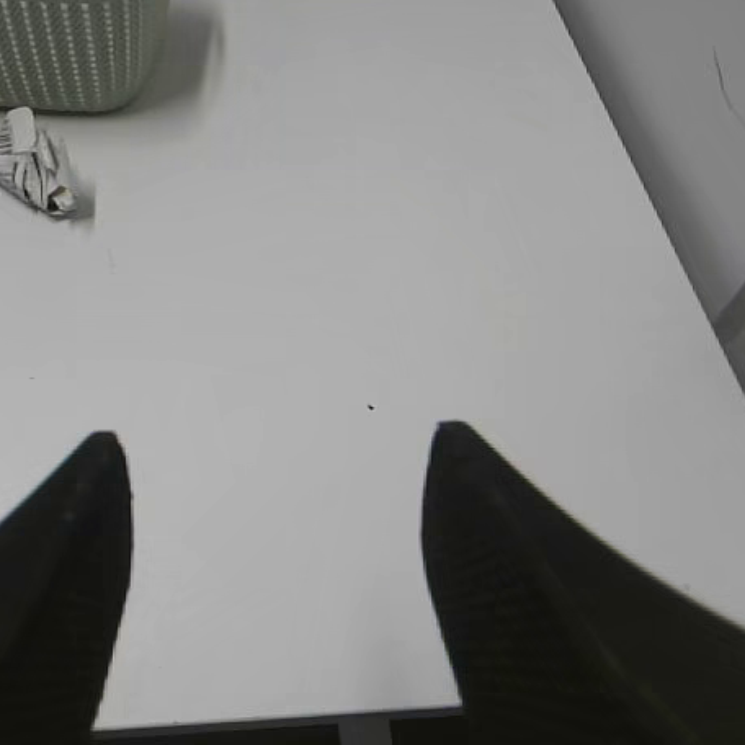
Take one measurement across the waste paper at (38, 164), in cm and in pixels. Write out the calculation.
Real span: about 4.1 cm
Edge pixels: (11, 192), (62, 141)
Span in the image = sqrt((62 - 11)^2 + (192 - 141)^2) = 72 px
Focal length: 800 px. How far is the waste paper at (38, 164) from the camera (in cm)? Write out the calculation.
Distance = focal length * real span / span in the image = 800 * 4.1 / 72 = 45.6 cm
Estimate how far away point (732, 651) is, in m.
0.067
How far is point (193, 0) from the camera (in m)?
0.590
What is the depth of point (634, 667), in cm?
6.4
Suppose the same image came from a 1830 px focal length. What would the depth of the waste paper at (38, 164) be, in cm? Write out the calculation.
Distance = focal length * real span / span in the image = 1830 * 4.1 / 72 = 104.2 cm
